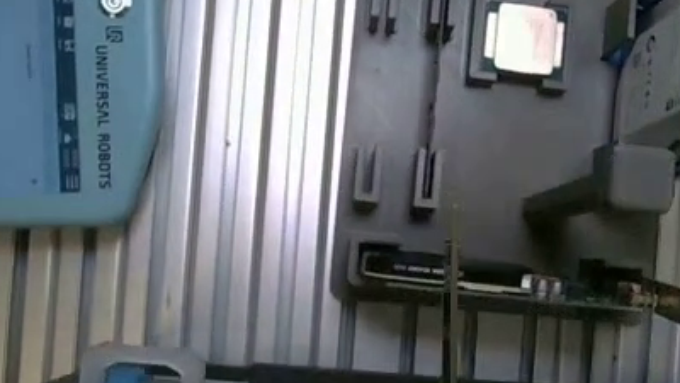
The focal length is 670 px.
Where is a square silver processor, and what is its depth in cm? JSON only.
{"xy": [526, 36], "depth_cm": 41.4}
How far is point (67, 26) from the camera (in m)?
0.372
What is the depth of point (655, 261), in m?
0.443
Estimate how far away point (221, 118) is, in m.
0.413
